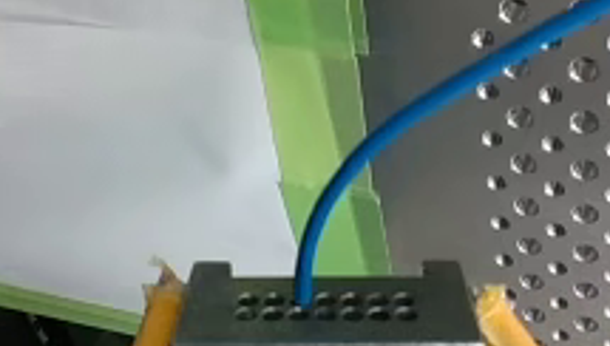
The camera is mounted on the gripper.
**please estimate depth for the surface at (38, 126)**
414 mm.

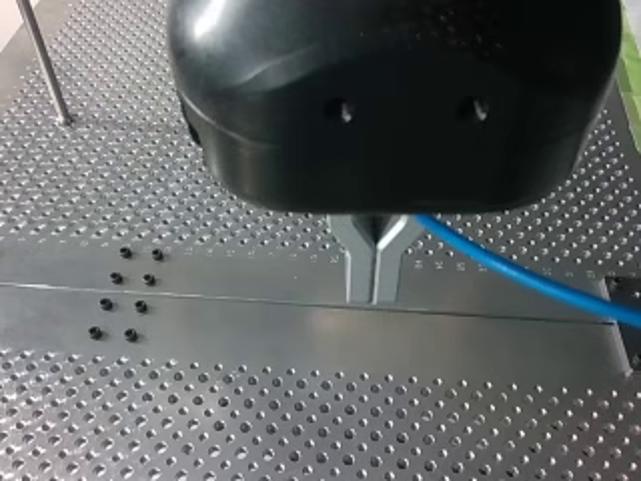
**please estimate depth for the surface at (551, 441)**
457 mm.

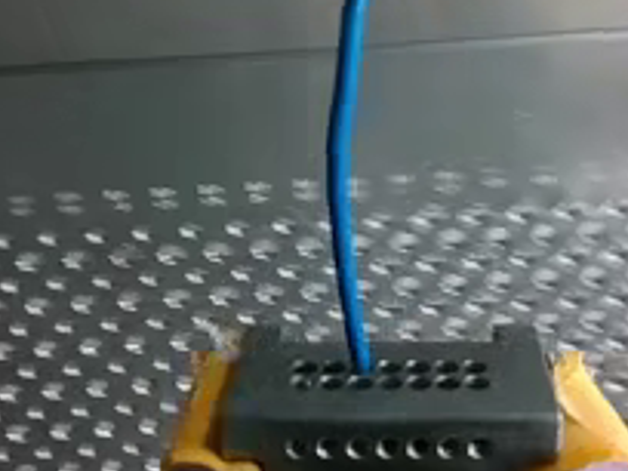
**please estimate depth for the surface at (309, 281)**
399 mm.

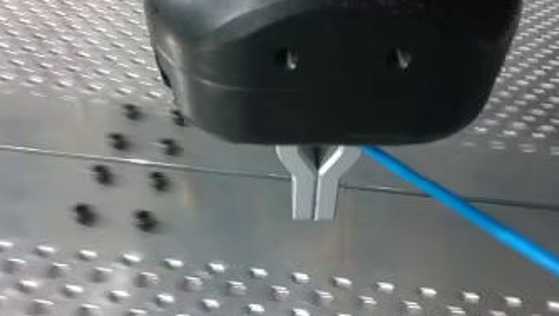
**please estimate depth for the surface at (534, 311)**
235 mm.

